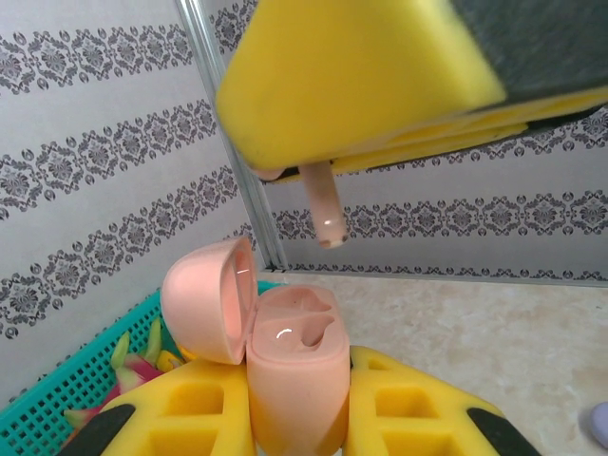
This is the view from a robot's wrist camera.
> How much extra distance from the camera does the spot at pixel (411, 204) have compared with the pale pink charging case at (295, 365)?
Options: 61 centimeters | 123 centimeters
61 centimeters
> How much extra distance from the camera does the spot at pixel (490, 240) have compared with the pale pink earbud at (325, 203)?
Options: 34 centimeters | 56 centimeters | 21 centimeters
56 centimeters
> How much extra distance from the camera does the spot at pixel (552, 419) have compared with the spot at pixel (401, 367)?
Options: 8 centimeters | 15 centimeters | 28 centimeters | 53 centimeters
28 centimeters
